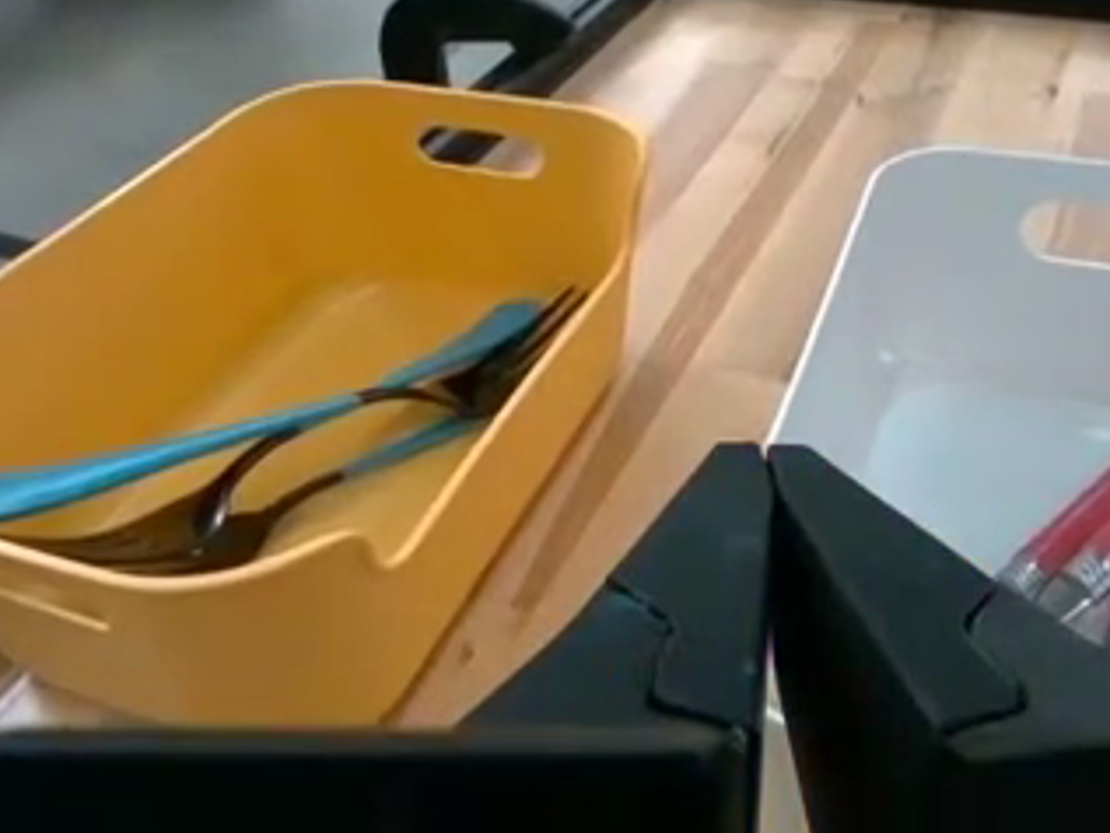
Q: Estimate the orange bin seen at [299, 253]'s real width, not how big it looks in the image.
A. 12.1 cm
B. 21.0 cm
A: B.
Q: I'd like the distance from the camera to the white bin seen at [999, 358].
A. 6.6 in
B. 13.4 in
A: B.
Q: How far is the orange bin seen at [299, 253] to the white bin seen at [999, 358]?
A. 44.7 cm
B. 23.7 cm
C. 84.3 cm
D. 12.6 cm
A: B.
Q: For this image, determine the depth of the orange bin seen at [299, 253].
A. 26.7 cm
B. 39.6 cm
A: B.
